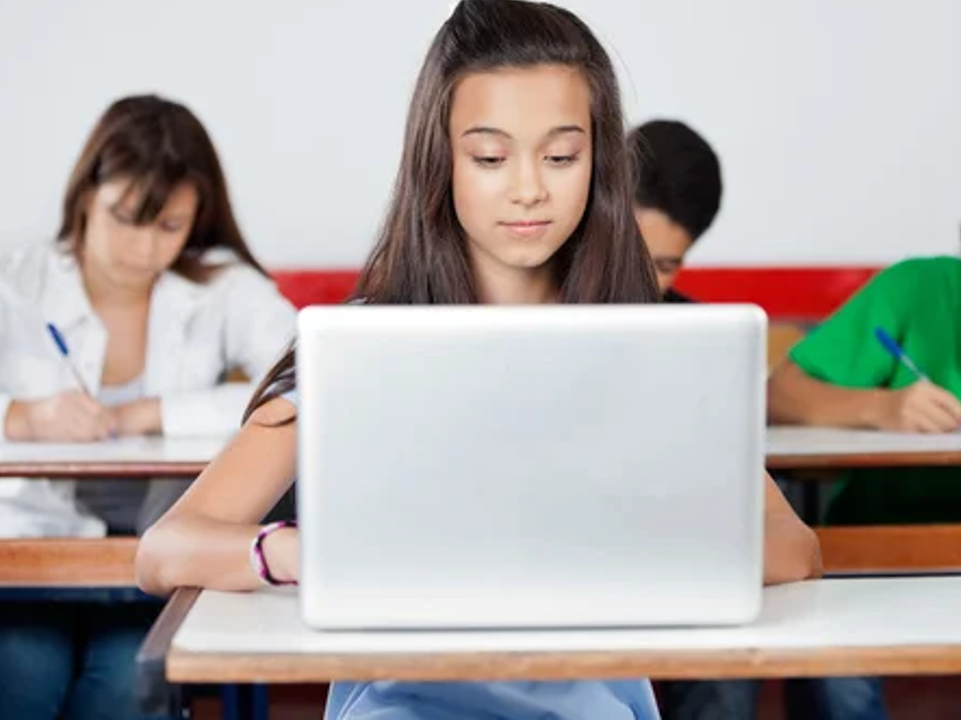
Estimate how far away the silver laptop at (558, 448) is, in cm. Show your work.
Endpoints: (299, 465), (765, 465)
Actual size ≈ 28.9 cm
Size in the image = 765 − 299 = 466 px
Focal length ≈ 1830 px
Distance from the camera = focal length × actual size ÷ size in the image = 1830 × 28.9 ÷ 466 = 113.5 cm
